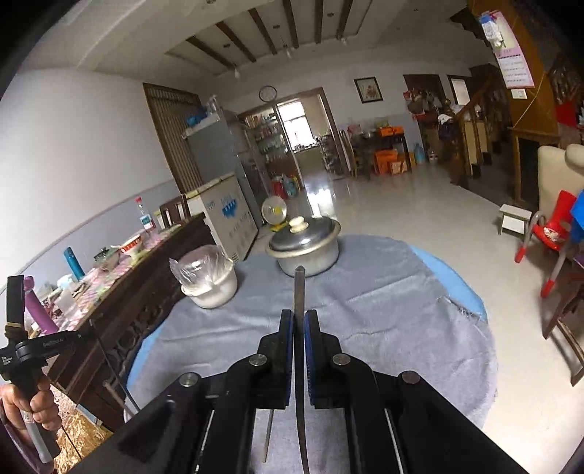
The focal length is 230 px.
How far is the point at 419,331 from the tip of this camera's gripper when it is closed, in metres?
0.325

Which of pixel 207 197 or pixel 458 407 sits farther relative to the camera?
pixel 207 197

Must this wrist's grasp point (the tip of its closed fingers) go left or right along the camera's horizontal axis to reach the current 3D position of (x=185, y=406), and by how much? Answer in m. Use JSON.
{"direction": "left", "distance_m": 0.036}

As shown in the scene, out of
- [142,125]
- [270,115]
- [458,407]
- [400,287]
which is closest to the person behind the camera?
[458,407]

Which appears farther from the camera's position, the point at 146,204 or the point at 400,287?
the point at 146,204

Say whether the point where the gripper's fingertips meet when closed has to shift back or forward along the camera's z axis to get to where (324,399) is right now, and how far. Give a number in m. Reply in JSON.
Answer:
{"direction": "back", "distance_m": 0.064}

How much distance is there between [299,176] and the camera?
4524 mm

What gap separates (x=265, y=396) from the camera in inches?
2.59

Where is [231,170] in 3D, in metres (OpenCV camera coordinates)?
(-0.869, -1.182, 2.801)

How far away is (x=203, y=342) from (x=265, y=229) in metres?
2.607

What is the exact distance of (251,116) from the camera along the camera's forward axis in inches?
157.09

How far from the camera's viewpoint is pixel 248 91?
3647mm

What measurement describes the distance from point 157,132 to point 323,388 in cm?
300.7

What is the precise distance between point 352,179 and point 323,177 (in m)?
0.981

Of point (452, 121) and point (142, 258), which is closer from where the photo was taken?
point (142, 258)

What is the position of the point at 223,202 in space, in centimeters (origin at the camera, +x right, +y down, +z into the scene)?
(-72.1, -54.7, 211.1)

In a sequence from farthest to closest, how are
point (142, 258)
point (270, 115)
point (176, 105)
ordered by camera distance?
point (270, 115) → point (176, 105) → point (142, 258)

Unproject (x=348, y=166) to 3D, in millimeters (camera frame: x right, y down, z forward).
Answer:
(1092, -1903, 4355)

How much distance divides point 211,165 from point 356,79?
340.1 cm

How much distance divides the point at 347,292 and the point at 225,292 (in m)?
0.340

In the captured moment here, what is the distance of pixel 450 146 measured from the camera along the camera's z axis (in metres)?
2.256

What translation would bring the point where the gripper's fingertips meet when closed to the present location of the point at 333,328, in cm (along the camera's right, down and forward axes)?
(7.3, 10.5, 30.0)

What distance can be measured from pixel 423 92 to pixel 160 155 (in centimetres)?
508.2

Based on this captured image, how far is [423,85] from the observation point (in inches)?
124.66

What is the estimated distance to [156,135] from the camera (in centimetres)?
201.6

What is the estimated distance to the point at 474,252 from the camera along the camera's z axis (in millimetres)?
1256

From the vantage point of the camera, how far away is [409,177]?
128.20 inches
